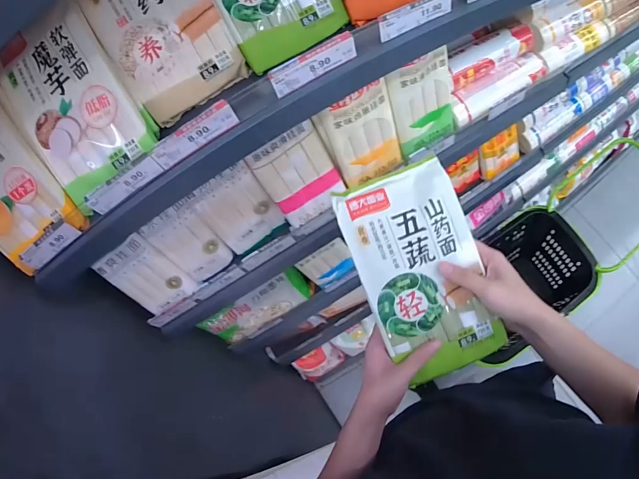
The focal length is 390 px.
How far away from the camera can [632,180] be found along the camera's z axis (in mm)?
1307

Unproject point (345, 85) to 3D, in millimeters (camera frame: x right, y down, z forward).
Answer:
(28, -183, 437)

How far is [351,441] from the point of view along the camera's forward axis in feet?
1.40

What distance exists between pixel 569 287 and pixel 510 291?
1.15m

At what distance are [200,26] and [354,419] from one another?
1.614 ft

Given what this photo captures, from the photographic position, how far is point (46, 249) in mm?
407

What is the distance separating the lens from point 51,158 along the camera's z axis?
37.6cm

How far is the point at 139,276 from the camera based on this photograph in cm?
61.3

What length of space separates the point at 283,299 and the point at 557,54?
0.81 metres

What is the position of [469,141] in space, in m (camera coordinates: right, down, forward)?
(0.282, -0.184, 0.674)

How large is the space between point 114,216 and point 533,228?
1284mm

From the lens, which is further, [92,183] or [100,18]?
[92,183]

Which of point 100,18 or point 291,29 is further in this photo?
point 291,29

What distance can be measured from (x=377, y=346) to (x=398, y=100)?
0.36 meters

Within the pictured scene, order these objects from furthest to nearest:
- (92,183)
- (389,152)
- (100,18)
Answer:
(389,152)
(92,183)
(100,18)

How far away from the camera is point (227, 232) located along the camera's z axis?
0.66 metres

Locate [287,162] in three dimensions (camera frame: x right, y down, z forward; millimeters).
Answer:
(-51, -118, 589)

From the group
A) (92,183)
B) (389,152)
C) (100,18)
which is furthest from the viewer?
(389,152)

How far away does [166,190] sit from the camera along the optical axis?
44.0cm

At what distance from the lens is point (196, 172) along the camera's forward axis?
0.44m

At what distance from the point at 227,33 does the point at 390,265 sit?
32.8 centimetres

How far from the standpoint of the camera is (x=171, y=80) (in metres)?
0.41
